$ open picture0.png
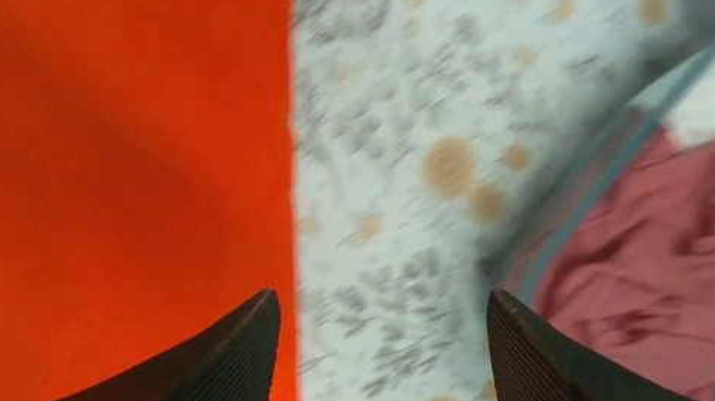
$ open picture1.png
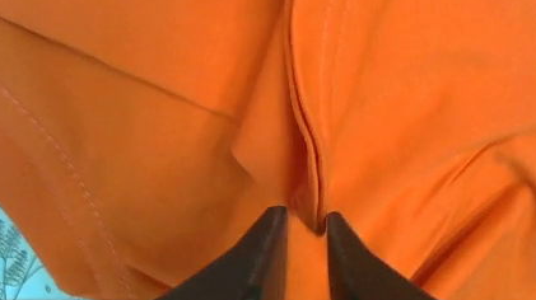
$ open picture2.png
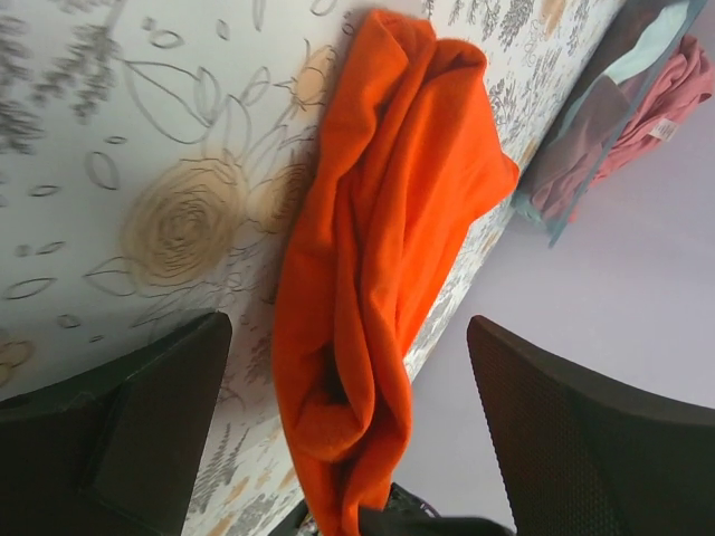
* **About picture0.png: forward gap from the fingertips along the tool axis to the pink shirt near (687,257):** 156 mm.
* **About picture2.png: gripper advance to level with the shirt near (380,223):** 26 mm.
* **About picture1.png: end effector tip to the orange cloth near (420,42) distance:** 80 mm.
